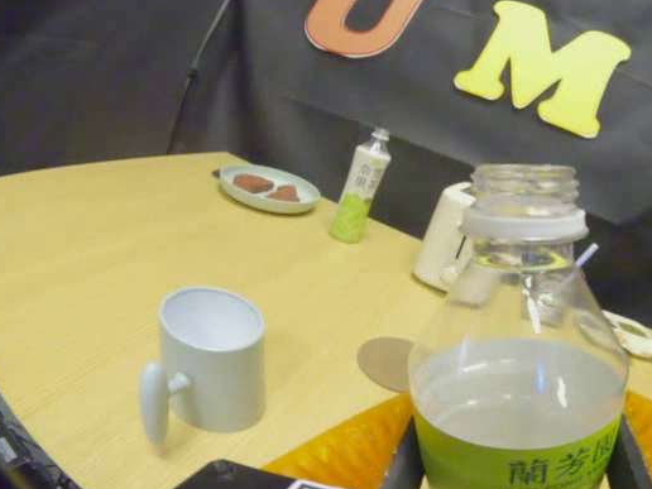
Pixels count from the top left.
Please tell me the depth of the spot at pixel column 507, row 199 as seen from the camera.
0.090 meters.
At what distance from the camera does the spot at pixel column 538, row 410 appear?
0.079 meters.
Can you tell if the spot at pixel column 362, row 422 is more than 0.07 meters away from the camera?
Yes.
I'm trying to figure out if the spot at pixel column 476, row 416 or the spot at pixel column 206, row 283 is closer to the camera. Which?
The spot at pixel column 476, row 416.
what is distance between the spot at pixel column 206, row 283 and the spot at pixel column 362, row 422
0.380 meters.
